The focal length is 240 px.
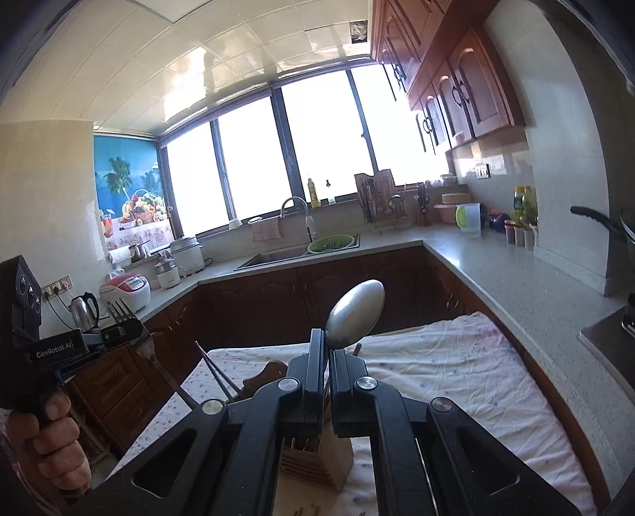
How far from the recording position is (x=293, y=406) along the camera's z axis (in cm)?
7.3

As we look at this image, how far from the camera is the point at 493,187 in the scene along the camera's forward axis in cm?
115.0

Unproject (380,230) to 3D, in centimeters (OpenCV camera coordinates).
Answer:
(40.1, -29.2, 164.0)

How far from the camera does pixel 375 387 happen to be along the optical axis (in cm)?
7.6

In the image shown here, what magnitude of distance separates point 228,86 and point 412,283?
2.172 metres

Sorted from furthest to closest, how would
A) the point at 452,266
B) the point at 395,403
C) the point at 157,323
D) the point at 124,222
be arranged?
the point at 124,222 > the point at 157,323 > the point at 452,266 > the point at 395,403

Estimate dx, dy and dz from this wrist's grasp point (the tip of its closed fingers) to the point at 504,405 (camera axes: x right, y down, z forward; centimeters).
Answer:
(29.1, 17.8, 13.9)

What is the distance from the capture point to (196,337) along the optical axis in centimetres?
139.1

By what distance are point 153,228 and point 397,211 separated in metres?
2.115

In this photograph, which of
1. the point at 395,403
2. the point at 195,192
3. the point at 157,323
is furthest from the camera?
the point at 195,192

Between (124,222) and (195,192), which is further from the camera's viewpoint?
(195,192)

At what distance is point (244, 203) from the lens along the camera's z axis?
6.837ft

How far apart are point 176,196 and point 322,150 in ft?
5.153

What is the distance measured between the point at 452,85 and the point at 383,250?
0.941 m

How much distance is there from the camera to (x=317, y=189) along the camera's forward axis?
1.824 metres

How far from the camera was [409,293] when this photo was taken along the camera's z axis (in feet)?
4.291

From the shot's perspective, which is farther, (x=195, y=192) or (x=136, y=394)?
(x=195, y=192)

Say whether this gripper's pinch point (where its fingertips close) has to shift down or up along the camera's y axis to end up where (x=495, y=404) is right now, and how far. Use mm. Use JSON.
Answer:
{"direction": "down", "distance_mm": 177}

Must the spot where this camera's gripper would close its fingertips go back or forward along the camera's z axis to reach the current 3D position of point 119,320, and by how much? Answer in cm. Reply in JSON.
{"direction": "forward", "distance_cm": 2.6}

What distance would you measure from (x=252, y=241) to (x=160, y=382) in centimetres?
130.7

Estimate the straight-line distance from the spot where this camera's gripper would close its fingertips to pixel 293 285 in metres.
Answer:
1.288

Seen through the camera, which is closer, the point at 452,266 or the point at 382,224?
the point at 452,266

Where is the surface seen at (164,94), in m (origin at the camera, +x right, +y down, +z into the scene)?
(-1.245, -1.407, 1.233)

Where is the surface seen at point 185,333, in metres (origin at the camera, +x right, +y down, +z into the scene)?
(-0.842, 0.375, 1.298)

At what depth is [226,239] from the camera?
2007 mm

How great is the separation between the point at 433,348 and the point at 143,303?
4.631ft

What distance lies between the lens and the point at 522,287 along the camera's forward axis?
48.6cm
